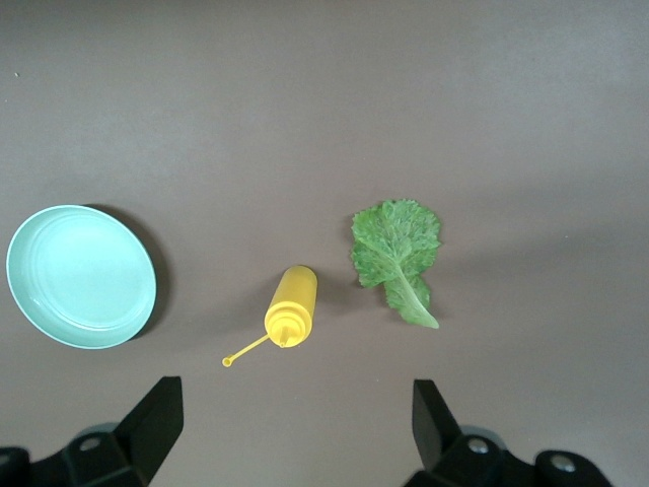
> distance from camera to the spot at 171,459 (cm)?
About 60.2 cm
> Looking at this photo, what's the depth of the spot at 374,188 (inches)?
About 19.4 in
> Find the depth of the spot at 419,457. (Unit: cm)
About 58.2 cm
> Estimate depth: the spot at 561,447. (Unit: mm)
About 568 mm
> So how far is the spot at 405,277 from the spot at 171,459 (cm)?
About 45.8 cm
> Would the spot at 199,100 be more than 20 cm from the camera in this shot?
Yes
